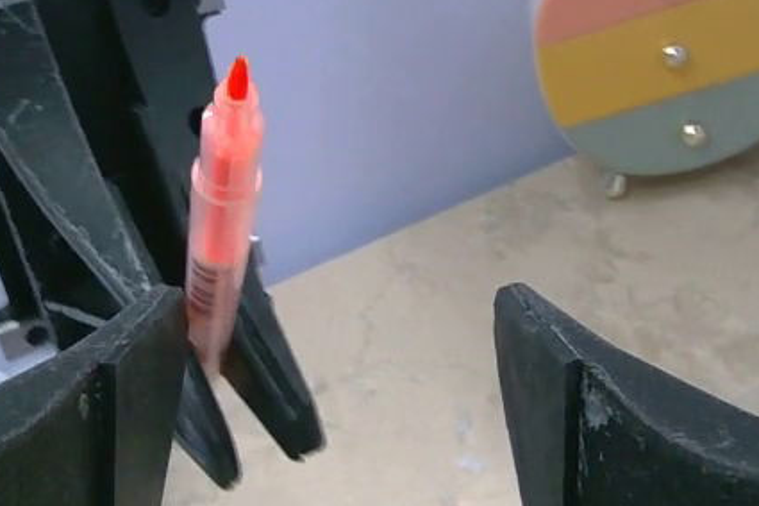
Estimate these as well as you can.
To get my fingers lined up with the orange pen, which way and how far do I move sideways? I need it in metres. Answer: 0.017 meters left
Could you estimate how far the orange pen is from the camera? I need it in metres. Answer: 0.117 meters
